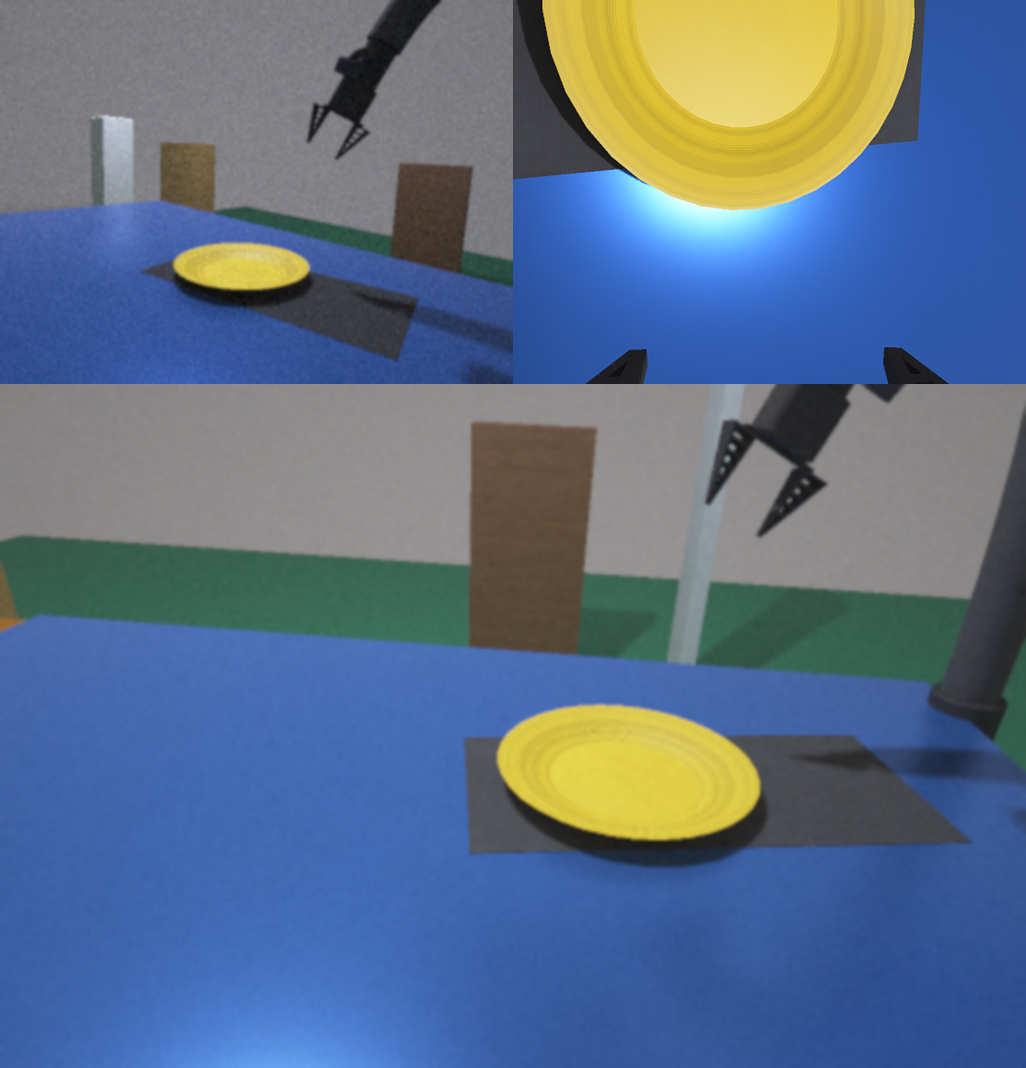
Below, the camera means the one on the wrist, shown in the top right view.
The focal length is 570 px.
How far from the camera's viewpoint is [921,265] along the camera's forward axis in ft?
1.718

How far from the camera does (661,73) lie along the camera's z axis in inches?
14.54

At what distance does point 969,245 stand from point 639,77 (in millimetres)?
357

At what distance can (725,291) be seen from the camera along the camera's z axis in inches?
17.01

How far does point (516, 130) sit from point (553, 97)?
29 mm

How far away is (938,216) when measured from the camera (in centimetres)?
52.1

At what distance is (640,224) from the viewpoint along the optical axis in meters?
0.390

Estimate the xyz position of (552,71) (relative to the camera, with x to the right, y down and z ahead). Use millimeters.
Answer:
(-132, -73, 343)

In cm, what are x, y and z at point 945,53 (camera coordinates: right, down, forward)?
(15.0, -11.9, 48.4)

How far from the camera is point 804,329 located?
47.5cm

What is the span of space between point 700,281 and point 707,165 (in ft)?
0.301

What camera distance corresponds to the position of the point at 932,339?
552mm

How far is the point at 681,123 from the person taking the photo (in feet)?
1.245

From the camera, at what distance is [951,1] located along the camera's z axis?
47.5 centimetres

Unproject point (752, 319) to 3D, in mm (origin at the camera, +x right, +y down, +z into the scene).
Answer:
(-14, 101, 449)

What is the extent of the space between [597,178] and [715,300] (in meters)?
0.130
